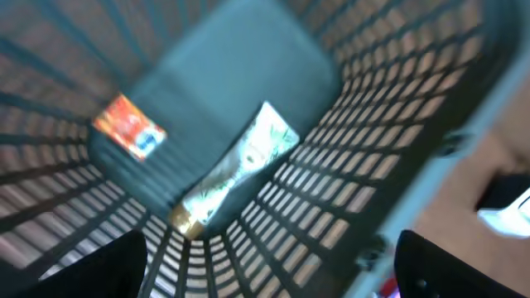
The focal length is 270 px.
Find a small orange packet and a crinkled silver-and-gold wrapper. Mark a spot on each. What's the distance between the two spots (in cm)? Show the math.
Small orange packet: pixel (128, 127), depth ≈ 33.6 cm
Crinkled silver-and-gold wrapper: pixel (236, 169), depth ≈ 35.7 cm
Gap across the image ≈ 14.4 cm
Depth gap = 35.7 − 33.6 = 2.1 cm
Distance = √(gap across the image² + depth gap²) = √(14.4² + 2.1²) = 14.6 cm
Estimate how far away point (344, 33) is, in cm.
37.8
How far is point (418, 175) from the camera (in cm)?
20.1
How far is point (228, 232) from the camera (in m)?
0.363
